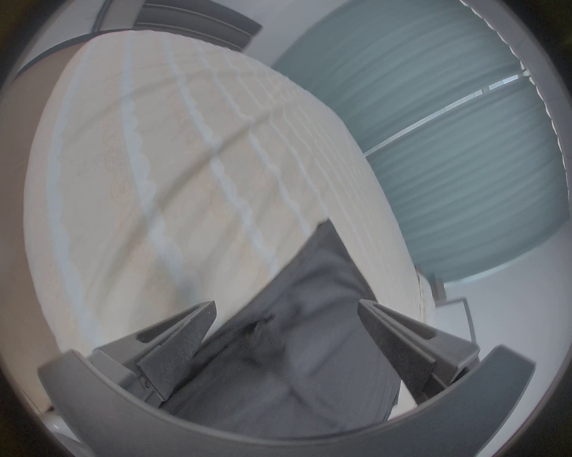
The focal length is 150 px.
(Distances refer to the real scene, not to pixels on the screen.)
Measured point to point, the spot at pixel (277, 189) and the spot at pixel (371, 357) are 33.8 centimeters apart.
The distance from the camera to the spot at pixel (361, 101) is 111.2 centimeters.
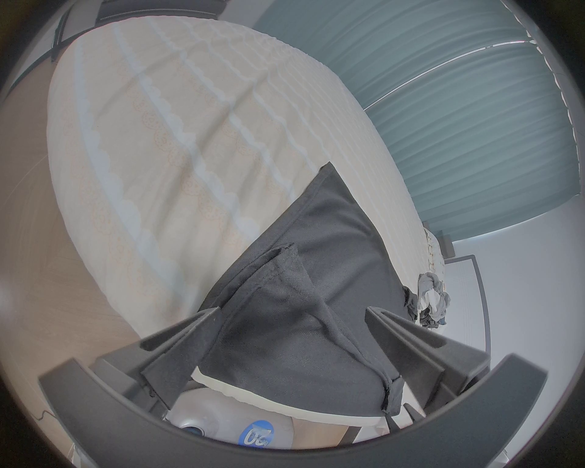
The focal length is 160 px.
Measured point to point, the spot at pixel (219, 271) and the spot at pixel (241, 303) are 3.1 centimeters apart.
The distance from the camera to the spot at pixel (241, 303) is 11.5 centimeters.
